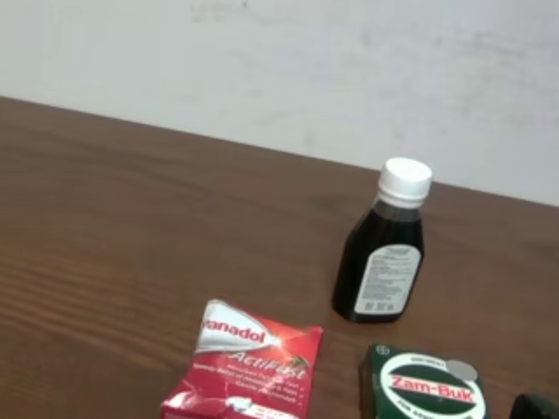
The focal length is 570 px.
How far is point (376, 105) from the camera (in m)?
0.57
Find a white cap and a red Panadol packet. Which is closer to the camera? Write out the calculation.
White cap: pixel (406, 175), depth: about 33.5 cm
Red Panadol packet: pixel (236, 405), depth: about 26.7 cm
Depths: 26.7 < 33.5
Closer: red Panadol packet
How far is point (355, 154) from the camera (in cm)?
60.5
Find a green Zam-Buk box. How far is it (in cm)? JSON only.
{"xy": [425, 416], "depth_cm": 28.7}
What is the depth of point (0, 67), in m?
0.67
